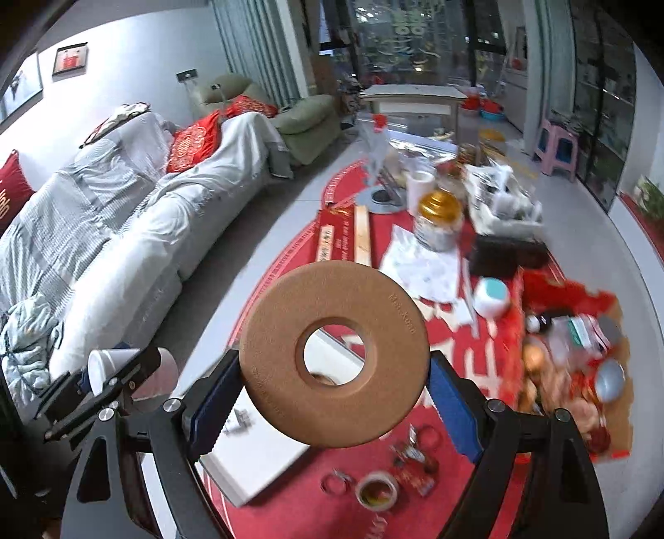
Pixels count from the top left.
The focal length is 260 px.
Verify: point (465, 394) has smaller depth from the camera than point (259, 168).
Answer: Yes
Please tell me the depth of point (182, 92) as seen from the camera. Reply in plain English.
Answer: The depth of point (182, 92) is 1.349 meters.
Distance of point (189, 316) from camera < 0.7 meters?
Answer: No
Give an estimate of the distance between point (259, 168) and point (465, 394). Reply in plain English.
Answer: The direct distance between point (259, 168) and point (465, 394) works out to 1.443 meters.
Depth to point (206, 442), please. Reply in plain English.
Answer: From the look of it, point (206, 442) is 0.062 meters from the camera.
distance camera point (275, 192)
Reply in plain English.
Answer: Looking through the camera, point (275, 192) is about 1.649 meters away.
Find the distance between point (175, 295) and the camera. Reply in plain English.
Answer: Measured from the camera, point (175, 295) is 0.954 meters away.
